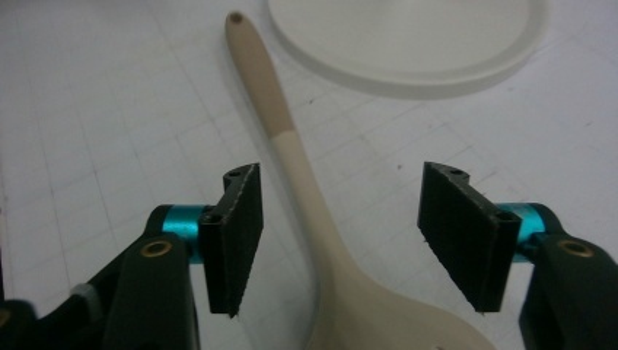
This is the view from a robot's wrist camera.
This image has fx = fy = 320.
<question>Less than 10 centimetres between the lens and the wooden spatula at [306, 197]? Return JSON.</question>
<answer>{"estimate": false}</answer>
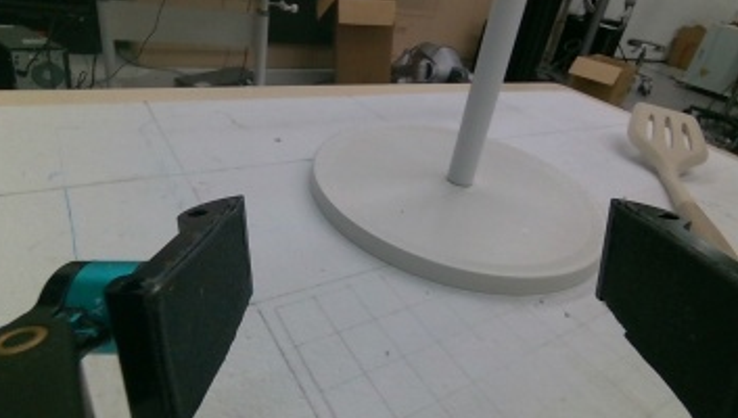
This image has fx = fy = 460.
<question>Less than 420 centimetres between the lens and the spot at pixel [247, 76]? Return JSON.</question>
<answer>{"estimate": true}</answer>
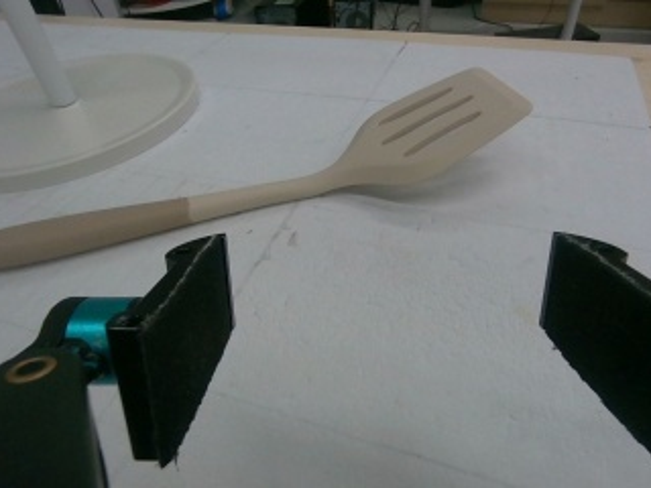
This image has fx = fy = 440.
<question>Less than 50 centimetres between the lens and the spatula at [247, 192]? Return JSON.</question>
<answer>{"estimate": true}</answer>
